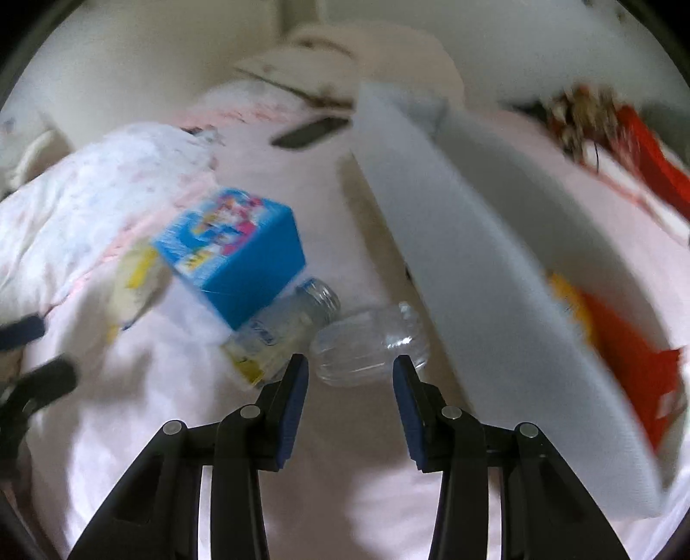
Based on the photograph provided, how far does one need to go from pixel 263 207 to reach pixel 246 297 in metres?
0.060

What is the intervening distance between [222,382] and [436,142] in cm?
29.4

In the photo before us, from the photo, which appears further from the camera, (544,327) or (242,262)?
(242,262)

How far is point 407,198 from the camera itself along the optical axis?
12.6 centimetres

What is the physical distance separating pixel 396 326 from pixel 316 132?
37.9 centimetres

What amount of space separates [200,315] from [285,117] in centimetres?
48.6

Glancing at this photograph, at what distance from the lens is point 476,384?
3.69 inches

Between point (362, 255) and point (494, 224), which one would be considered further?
point (362, 255)

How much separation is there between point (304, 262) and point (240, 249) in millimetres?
59

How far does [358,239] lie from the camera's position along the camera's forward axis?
0.688 feet

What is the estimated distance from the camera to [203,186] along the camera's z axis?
11.59 inches

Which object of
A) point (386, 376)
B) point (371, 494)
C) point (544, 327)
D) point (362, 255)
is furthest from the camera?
point (362, 255)

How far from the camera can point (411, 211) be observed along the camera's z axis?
0.407 feet

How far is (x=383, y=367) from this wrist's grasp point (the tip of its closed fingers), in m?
0.021

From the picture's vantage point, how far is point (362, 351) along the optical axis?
0.468 ft

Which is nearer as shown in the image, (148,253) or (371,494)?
(371,494)

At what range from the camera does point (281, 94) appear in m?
0.472

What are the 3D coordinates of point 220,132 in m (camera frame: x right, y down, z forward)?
(-0.282, -0.355, 0.456)

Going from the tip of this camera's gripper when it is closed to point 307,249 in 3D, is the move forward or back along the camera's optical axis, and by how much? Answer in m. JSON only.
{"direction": "forward", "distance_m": 0.078}

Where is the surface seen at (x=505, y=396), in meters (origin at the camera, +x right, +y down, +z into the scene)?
(0.056, 0.037, 0.079)

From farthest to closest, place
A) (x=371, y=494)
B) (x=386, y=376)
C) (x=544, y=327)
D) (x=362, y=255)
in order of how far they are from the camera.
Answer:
1. (x=362, y=255)
2. (x=386, y=376)
3. (x=371, y=494)
4. (x=544, y=327)

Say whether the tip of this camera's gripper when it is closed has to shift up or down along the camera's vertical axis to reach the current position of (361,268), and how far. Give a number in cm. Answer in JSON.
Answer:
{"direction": "up", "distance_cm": 5.5}

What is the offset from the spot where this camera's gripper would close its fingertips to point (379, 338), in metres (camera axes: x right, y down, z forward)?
(0.016, -0.012, 0.016)

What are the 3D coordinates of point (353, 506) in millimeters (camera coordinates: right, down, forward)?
(2, 105, 100)

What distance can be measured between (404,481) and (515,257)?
0.373 ft

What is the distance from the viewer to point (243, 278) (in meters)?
0.154

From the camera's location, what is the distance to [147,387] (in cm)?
13.9
